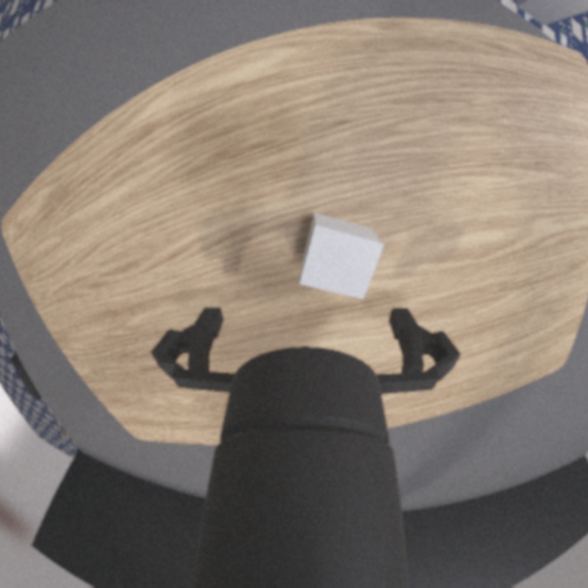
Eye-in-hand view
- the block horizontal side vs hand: Right
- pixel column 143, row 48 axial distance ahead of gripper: 54 millimeters
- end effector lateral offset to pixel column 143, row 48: Left by 103 millimeters
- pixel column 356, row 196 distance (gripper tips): 72 millimeters
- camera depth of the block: 127 millimeters
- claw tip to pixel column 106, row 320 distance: 180 millimeters
